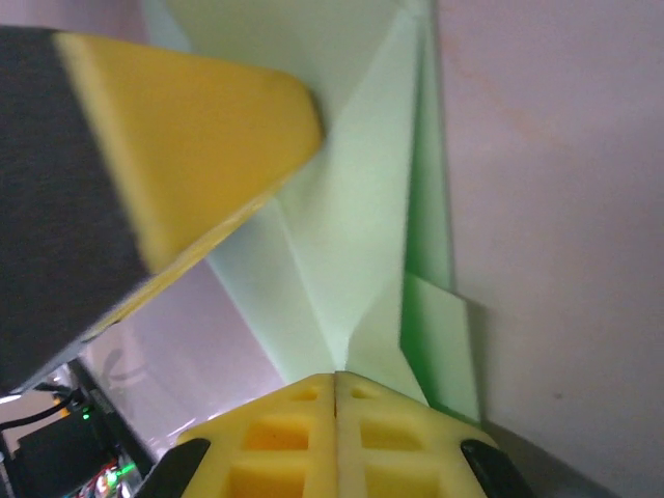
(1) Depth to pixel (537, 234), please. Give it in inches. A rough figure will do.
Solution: approximately 2 inches
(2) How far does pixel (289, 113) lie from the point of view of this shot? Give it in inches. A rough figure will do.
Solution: approximately 3 inches
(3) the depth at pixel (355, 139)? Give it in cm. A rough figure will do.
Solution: approximately 8 centimetres
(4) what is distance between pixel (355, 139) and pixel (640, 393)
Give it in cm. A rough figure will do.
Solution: approximately 6 centimetres
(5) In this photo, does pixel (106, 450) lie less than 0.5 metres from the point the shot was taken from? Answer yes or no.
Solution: yes
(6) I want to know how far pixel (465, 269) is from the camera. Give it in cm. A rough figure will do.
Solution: approximately 7 centimetres
